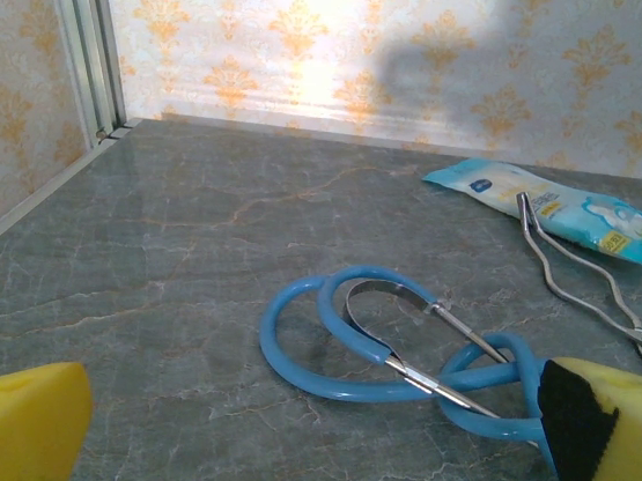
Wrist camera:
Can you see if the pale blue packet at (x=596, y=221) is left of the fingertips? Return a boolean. false
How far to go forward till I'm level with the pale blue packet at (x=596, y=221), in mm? 232
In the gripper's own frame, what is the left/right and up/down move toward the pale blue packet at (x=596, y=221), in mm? right 209, then down 76
